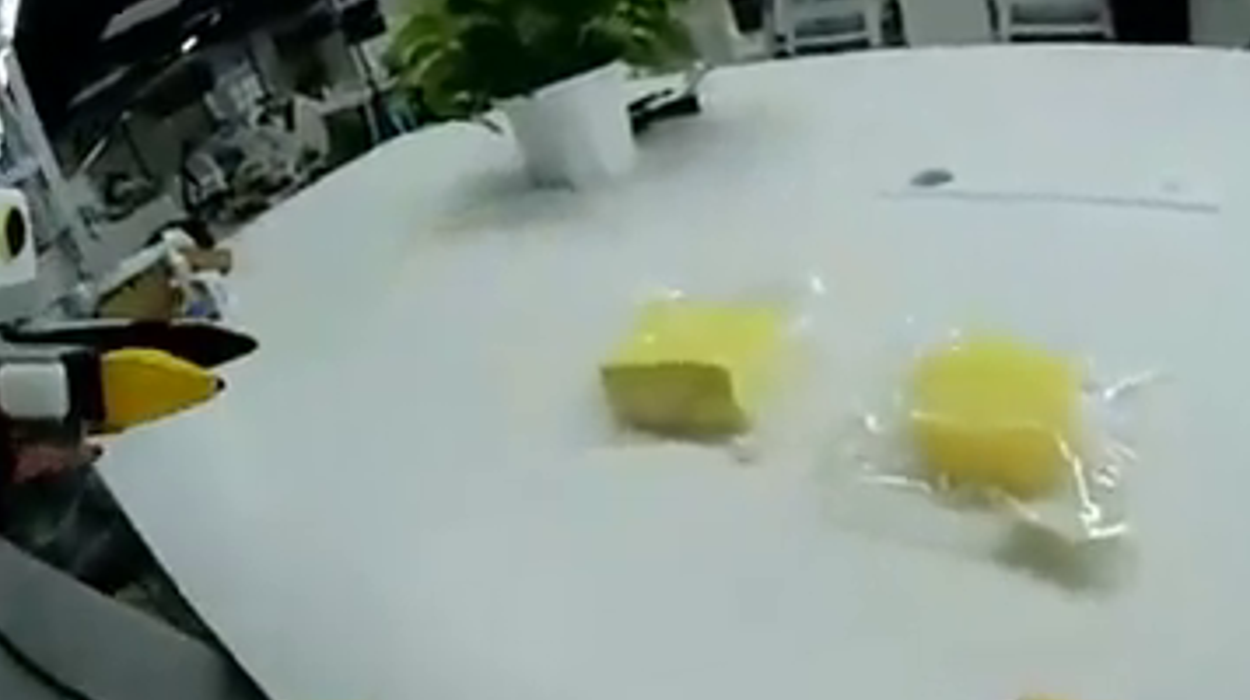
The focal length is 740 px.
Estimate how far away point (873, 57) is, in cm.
110.5
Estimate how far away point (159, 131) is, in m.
4.472
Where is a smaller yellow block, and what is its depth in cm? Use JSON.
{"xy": [695, 369], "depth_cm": 38.7}
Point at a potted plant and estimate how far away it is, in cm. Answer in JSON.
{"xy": [537, 36], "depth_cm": 74.2}
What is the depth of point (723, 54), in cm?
419.4
